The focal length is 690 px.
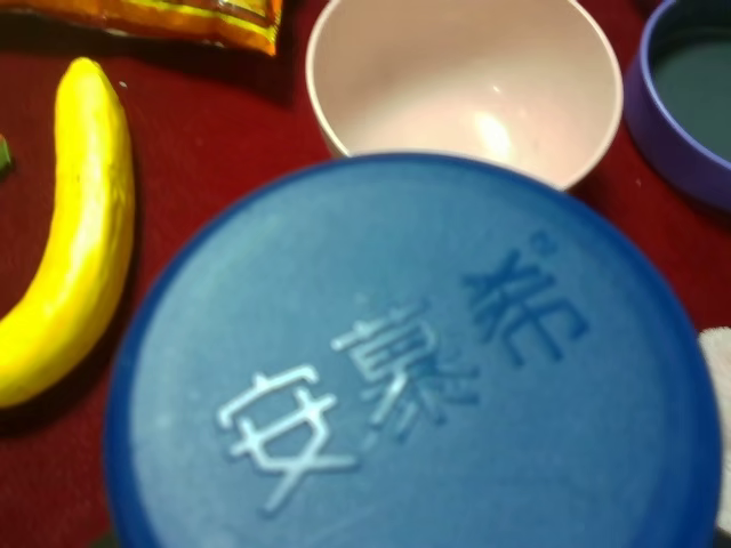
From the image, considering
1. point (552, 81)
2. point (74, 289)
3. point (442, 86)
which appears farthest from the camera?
point (442, 86)

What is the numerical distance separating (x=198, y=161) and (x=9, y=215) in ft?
0.316

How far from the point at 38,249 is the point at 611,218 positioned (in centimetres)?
29.5

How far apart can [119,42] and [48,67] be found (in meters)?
0.041

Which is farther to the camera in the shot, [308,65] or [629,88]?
[629,88]

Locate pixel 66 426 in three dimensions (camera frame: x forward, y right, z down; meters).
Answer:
(0.312, -0.134, 0.067)

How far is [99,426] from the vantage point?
0.312 m

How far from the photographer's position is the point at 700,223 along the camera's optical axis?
0.377 metres

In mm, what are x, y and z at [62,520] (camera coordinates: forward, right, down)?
(297, -129, 104)

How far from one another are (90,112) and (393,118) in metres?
0.153

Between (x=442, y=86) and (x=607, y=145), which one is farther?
(x=442, y=86)

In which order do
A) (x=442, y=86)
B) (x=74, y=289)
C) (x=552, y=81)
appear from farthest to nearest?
(x=442, y=86), (x=552, y=81), (x=74, y=289)

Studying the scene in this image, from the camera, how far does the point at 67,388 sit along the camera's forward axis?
1.044ft

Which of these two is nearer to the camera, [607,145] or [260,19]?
[607,145]

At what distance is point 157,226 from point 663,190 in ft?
0.888

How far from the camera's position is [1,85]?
383 mm

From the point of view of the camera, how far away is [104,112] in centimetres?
34.3

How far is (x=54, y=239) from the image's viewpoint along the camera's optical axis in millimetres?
313

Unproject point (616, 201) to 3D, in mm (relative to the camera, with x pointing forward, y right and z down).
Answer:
(378, 134, -40)

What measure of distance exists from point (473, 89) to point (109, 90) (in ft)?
0.630

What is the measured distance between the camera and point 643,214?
377mm

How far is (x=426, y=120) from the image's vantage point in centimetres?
38.2

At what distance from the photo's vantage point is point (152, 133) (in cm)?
37.6
